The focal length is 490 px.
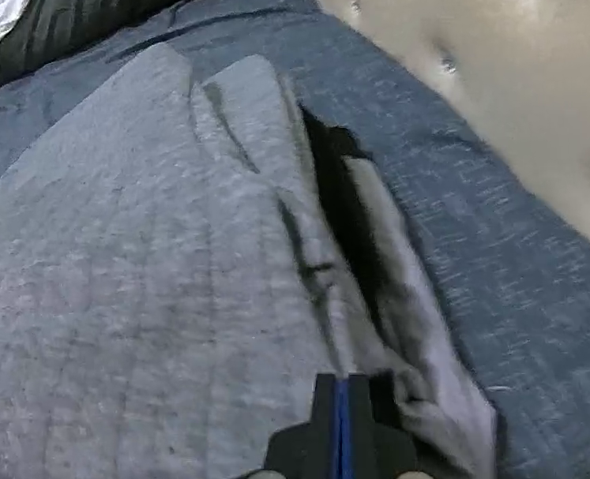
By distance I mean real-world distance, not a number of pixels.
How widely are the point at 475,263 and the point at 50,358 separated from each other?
0.708 ft

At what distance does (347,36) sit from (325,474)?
0.51 m

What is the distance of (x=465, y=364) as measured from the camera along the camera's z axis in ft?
0.70

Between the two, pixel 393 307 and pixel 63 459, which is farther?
pixel 393 307

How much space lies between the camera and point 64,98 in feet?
2.18

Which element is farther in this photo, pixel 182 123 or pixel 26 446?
pixel 182 123

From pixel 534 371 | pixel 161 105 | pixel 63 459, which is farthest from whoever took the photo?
pixel 161 105

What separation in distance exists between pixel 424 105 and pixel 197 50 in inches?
15.22

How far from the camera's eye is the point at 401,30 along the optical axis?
417mm

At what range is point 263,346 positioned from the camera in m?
0.12

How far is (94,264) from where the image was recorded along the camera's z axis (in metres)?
0.15

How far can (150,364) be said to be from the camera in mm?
122

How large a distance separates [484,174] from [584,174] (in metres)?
0.07

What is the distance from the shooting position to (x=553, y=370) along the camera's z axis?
0.638 ft

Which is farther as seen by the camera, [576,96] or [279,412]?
[576,96]

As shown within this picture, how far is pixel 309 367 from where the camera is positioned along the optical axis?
116 millimetres

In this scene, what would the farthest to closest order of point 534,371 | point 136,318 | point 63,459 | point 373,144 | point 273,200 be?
point 373,144 → point 534,371 → point 273,200 → point 136,318 → point 63,459

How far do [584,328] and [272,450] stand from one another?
0.19m

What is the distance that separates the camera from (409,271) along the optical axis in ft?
0.75

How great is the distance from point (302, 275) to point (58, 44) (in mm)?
876

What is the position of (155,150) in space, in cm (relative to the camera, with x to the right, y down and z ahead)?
(-5.9, -3.8, 19.7)

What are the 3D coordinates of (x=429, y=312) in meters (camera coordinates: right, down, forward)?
(0.061, 0.033, 0.212)

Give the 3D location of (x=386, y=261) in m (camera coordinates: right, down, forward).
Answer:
(0.045, 0.011, 0.235)
